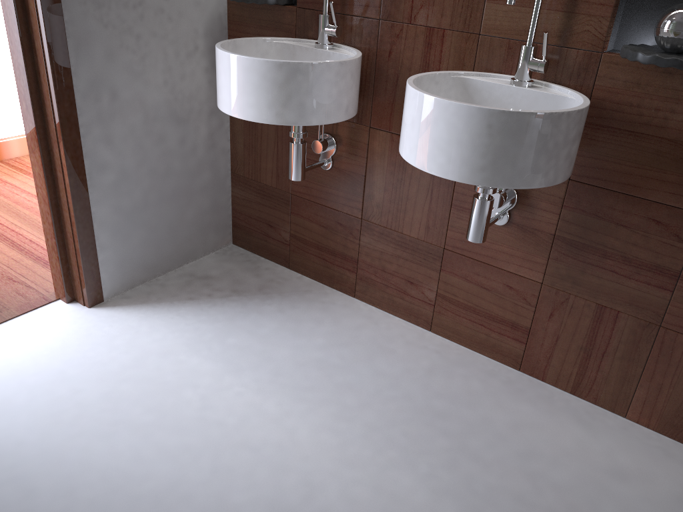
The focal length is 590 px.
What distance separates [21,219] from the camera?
8.35ft

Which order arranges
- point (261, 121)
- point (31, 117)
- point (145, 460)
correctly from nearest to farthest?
point (145, 460)
point (261, 121)
point (31, 117)

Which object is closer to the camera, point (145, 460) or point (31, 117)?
point (145, 460)

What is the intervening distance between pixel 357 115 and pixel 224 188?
0.71 meters

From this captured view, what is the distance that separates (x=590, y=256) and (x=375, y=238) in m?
0.70

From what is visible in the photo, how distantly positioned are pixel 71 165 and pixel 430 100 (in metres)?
1.12

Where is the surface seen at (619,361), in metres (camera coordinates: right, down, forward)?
(0.77, 0.29, 1.63)

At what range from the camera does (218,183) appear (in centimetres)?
229

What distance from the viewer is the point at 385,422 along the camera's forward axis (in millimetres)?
1607

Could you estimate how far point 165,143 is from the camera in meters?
2.02

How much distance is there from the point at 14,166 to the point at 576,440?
2.93 metres

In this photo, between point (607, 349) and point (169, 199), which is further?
point (169, 199)

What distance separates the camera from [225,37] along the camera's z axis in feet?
6.84

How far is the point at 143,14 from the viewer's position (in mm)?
1801

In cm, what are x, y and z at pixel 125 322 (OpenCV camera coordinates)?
(-71, 22, 194)

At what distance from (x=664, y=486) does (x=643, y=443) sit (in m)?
0.15

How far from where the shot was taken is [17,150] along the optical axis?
318 centimetres

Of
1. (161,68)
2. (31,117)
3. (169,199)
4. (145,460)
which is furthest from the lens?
(169,199)

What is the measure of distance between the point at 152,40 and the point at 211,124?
39 cm

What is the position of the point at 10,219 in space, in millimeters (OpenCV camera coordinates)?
(-1417, -156, 2530)

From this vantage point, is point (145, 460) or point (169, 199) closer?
point (145, 460)

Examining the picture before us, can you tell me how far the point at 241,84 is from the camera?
1.56 metres

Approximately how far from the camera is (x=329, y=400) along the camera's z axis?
1671 mm
